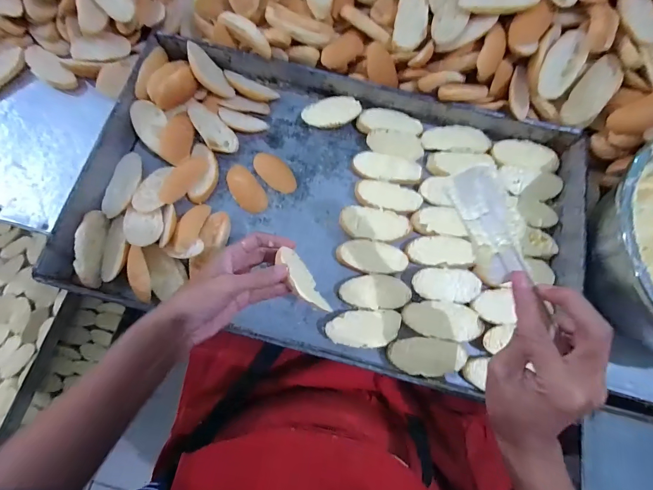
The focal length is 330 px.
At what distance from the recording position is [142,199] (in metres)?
0.43

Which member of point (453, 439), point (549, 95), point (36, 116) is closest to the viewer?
point (453, 439)

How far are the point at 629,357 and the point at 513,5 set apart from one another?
0.46 meters

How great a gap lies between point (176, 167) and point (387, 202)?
0.29 m

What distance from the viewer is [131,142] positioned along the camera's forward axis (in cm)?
45.8

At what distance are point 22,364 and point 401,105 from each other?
3.204 ft

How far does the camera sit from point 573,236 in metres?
0.41

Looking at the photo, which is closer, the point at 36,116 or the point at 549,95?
the point at 549,95

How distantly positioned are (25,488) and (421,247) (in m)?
0.44

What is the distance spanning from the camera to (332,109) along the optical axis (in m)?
0.48

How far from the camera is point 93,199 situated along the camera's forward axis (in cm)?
41.8

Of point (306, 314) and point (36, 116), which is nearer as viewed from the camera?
point (306, 314)

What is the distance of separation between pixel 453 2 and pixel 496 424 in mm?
493

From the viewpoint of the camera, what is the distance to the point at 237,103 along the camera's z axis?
1.576 feet

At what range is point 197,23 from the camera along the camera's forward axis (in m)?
0.47

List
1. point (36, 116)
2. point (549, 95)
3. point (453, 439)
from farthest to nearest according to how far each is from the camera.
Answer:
1. point (36, 116)
2. point (549, 95)
3. point (453, 439)

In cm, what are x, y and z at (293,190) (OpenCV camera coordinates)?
(-4.7, -7.6, 46.3)

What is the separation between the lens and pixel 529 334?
249 mm

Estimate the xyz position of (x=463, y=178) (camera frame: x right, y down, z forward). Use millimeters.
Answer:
(104, -50, 251)

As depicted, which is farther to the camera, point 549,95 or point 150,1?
point 150,1

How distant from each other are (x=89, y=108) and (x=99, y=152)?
120 millimetres

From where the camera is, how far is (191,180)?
0.45 m

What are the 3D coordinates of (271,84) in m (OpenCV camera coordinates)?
(-0.083, -0.242, 0.498)
